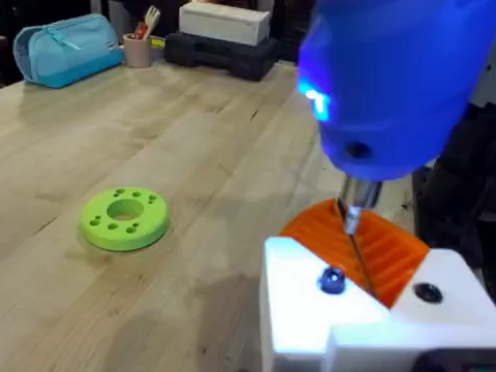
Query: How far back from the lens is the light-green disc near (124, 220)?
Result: 412 millimeters.
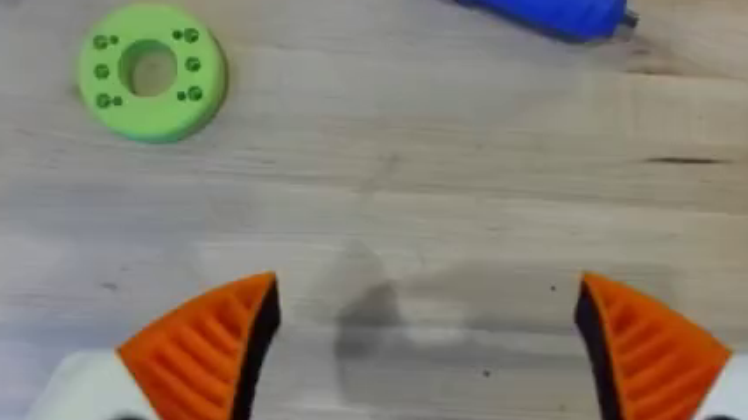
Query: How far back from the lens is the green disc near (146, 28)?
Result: 415 millimeters.
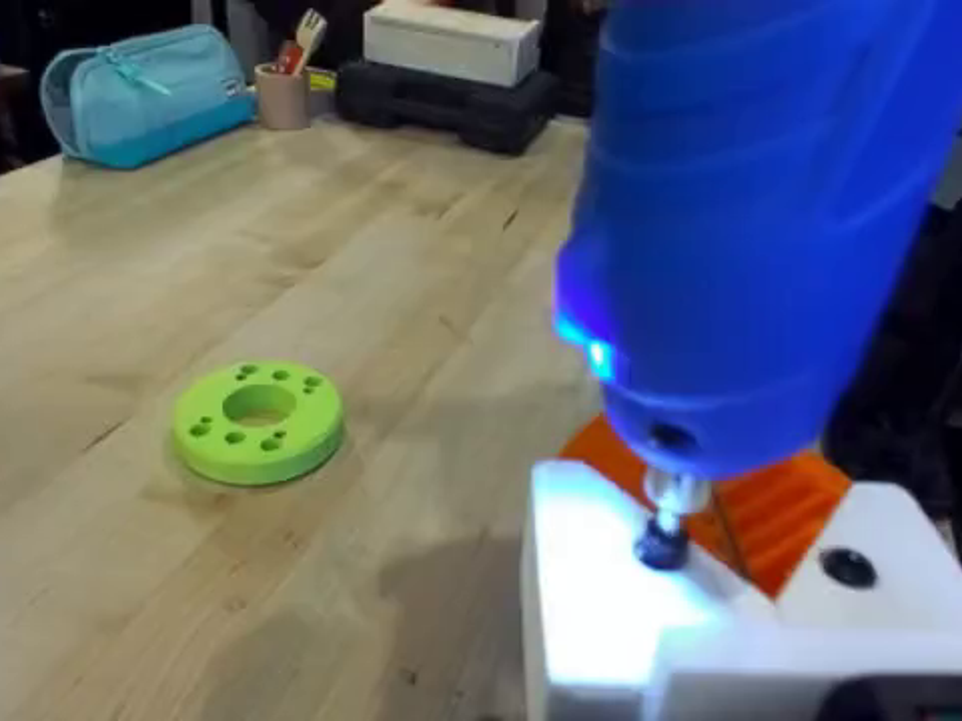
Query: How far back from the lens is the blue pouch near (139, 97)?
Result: 682 millimeters.
